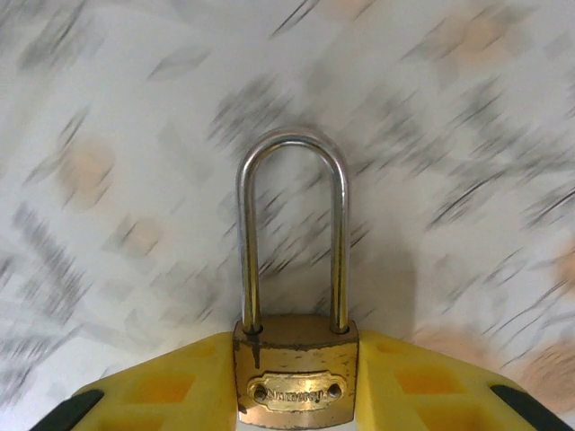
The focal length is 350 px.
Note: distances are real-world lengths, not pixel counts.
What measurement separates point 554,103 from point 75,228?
11.4 centimetres

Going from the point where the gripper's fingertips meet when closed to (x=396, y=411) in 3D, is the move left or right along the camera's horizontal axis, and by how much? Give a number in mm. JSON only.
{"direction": "right", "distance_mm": 16}

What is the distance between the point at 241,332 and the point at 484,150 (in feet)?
0.236

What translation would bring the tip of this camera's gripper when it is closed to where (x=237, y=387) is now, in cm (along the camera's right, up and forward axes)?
(-1.4, -0.6, -0.9)

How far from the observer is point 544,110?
8.0 cm

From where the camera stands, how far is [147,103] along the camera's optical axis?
0.243 feet

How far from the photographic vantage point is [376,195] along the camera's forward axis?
83 mm

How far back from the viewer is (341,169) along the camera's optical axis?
0.255 ft

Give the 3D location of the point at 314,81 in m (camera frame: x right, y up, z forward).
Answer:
(0.005, 0.029, 0.075)

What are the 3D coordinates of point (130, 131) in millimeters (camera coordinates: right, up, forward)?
(-35, 18, 76)

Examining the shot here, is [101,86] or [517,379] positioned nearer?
[101,86]

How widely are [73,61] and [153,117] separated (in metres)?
0.019

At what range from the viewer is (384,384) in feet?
0.211

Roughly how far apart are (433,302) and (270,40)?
76 mm

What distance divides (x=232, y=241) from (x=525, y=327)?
0.278 ft

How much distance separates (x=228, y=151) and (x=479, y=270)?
7.1 centimetres

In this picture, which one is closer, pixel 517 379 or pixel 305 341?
pixel 305 341

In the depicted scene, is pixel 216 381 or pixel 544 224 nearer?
pixel 216 381

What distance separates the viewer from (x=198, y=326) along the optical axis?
0.091m

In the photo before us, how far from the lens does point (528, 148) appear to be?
82 mm

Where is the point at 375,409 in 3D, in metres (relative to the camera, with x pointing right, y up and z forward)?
(0.016, -0.036, 0.065)

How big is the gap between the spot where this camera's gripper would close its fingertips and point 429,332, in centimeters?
3.7

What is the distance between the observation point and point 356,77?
7.5 centimetres

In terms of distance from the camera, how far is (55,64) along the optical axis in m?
0.071
